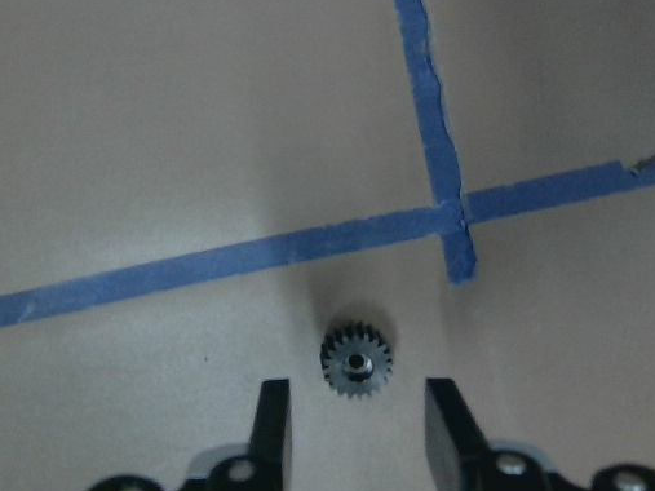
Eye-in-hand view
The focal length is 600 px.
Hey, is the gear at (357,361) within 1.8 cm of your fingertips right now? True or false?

false

